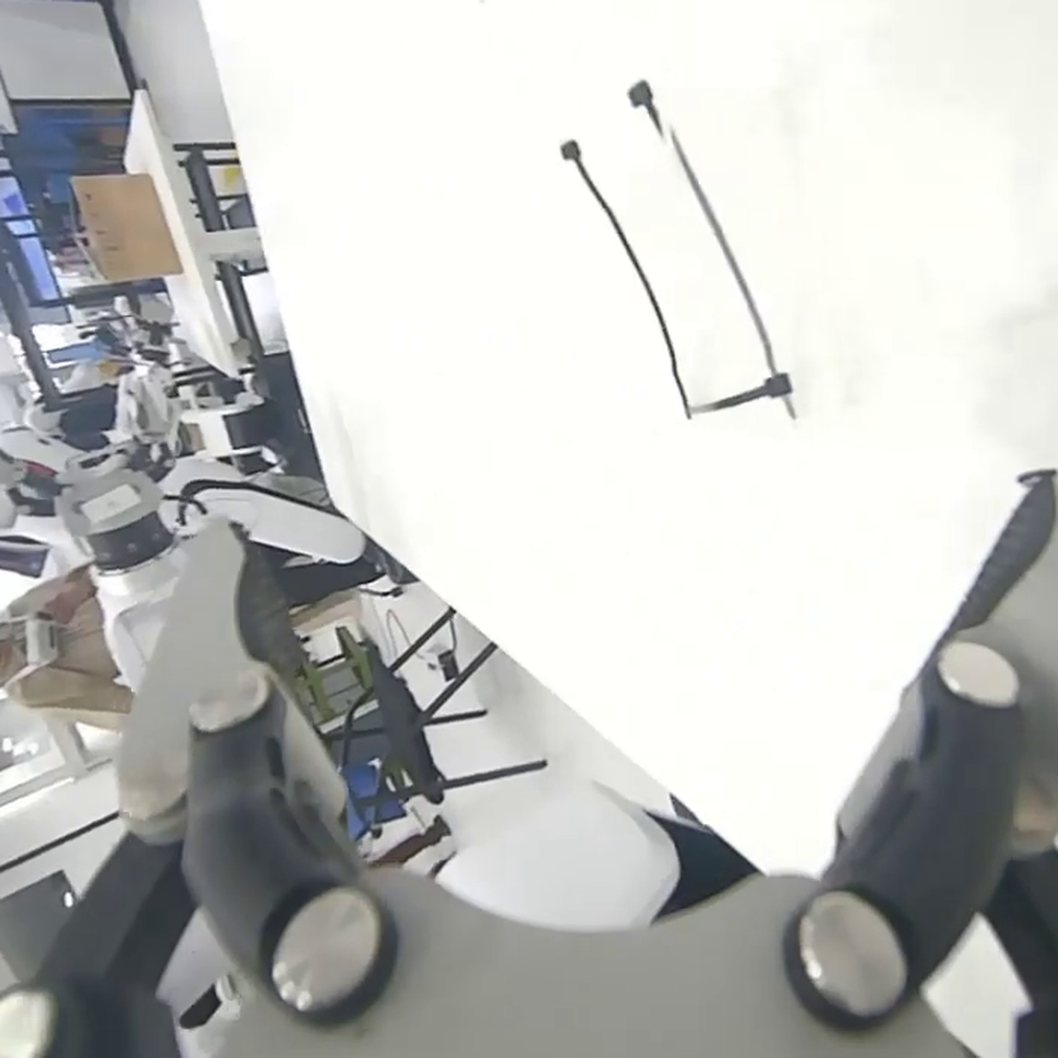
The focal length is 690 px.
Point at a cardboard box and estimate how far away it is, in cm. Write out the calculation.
Pixel: (123, 221)
Opposite edges: (113, 175), (139, 277)
Span in pixels = sqrt((139 - 113)^2 + (277 - 175)^2) = 105 px
Physical span: about 22.9 cm
Depth = focal length * physical span / span in pixels = 690 * 22.9 / 105 = 150.5 cm
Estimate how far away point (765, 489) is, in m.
0.23
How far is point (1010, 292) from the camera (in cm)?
15.0
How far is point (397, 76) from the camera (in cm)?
35.1
